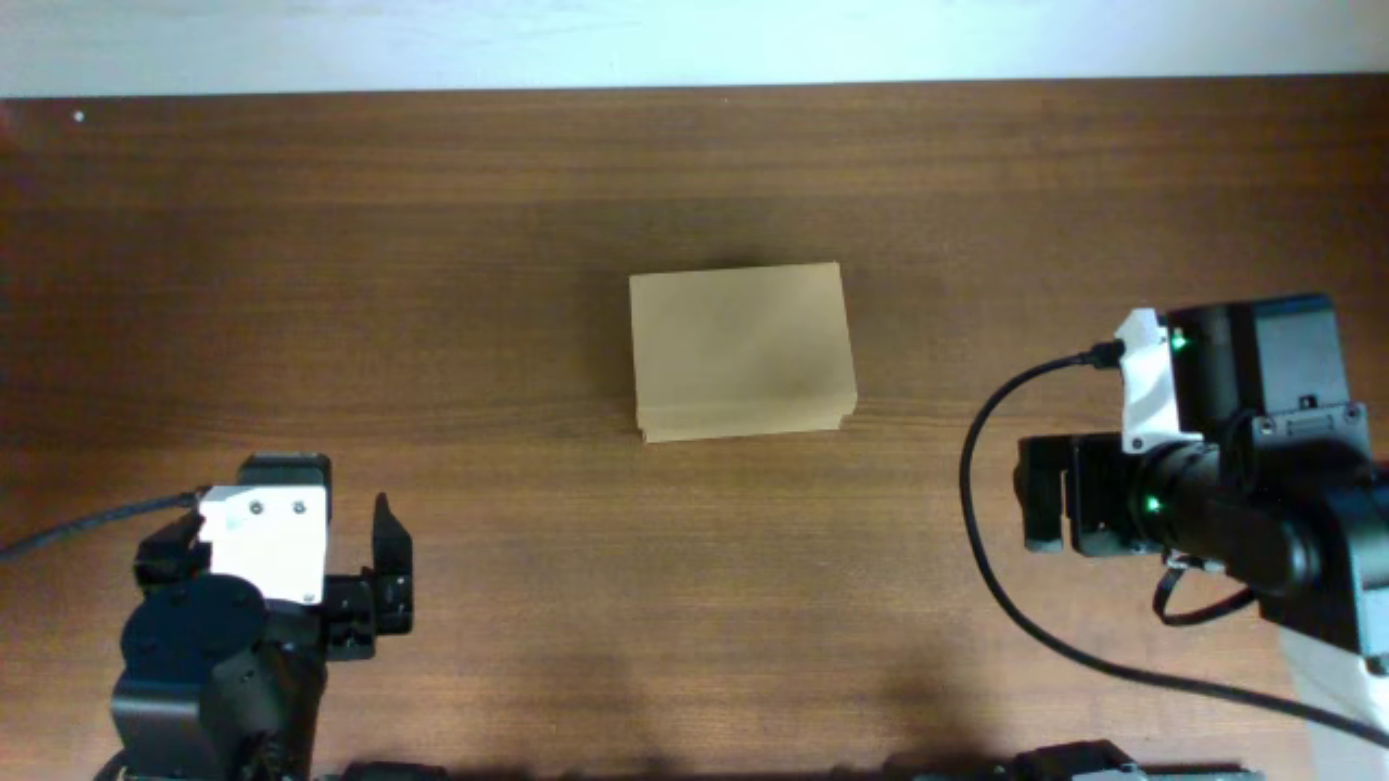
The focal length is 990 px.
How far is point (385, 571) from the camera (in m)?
0.570
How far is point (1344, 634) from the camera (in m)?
0.358
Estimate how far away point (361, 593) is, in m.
0.541
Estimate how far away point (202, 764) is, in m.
0.411
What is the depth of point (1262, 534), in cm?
38.0
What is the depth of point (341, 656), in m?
0.566
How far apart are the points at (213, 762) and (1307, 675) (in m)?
0.442
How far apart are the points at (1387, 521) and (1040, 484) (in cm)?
20.8
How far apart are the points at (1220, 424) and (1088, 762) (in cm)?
35.4
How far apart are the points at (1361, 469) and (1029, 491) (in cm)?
19.5
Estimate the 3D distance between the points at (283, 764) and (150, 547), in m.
0.155
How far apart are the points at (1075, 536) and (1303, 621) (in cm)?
16.2
